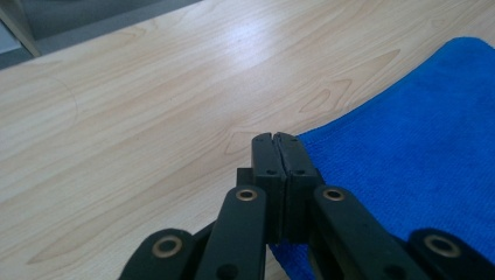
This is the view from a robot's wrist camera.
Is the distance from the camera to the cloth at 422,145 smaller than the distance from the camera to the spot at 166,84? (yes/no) yes
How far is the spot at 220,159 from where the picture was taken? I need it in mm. 177
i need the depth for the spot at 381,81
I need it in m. 0.22
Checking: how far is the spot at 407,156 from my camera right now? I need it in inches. 7
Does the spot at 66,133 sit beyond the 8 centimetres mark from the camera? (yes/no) yes
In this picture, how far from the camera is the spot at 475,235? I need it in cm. 14
